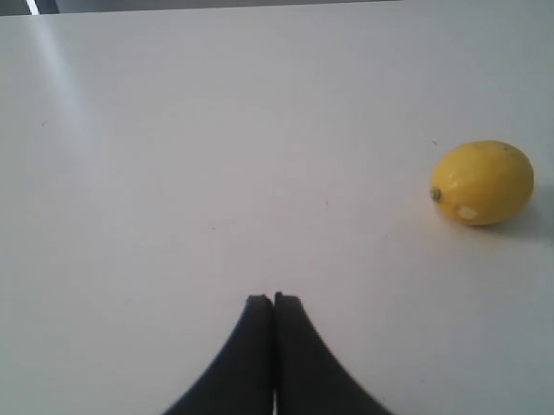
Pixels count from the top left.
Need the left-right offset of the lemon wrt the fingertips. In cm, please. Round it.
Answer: Right: 13 cm.
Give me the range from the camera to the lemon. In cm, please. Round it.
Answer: 29 cm.
